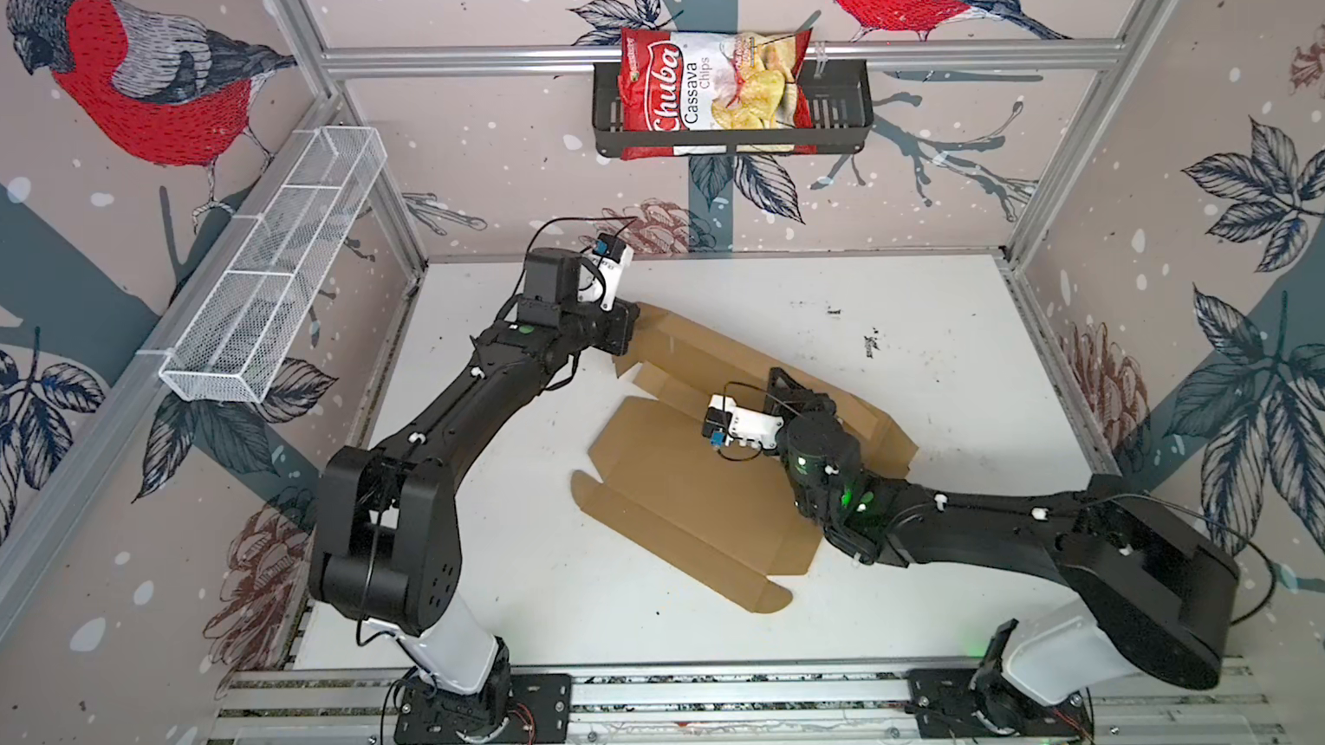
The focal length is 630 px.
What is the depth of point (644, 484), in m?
0.935
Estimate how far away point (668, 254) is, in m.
1.269
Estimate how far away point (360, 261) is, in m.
1.104
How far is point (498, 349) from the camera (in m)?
0.634
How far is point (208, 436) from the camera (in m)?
0.750
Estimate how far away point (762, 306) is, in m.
1.153
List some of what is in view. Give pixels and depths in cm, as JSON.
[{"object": "white wire mesh basket", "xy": [238, 346], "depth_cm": 71.0}]
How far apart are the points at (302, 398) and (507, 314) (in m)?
0.441
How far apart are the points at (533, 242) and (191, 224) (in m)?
0.414
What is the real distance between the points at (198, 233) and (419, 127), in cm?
41.2
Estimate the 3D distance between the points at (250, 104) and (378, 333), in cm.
45.0
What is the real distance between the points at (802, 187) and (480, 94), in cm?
58.3
